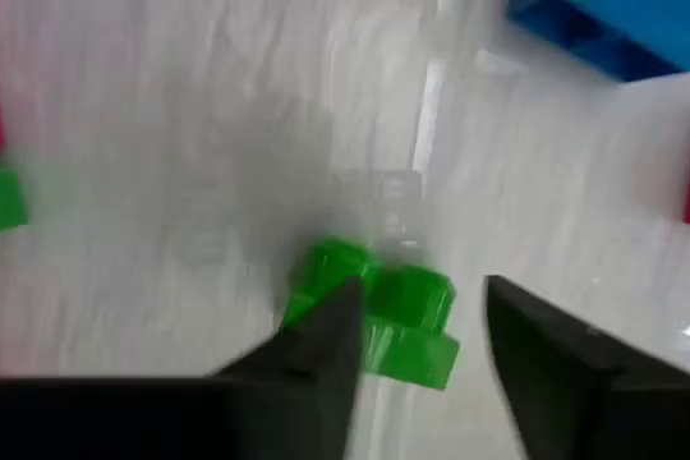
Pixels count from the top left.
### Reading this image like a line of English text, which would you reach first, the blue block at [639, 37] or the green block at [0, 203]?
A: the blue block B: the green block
B

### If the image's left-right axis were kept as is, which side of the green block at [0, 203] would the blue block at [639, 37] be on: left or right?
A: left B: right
B

